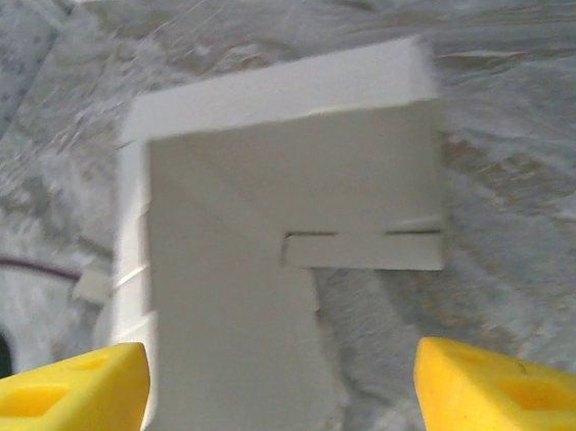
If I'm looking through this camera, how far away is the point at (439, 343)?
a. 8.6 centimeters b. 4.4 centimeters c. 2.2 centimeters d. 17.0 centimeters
a
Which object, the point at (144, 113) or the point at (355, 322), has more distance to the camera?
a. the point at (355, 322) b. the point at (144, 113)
a
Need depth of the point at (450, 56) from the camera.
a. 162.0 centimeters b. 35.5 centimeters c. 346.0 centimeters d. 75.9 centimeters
b
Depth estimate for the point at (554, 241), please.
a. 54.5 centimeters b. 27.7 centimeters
b
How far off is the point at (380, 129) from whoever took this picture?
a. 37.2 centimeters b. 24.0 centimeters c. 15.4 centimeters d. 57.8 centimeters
c
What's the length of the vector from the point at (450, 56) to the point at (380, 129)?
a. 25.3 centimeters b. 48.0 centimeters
a
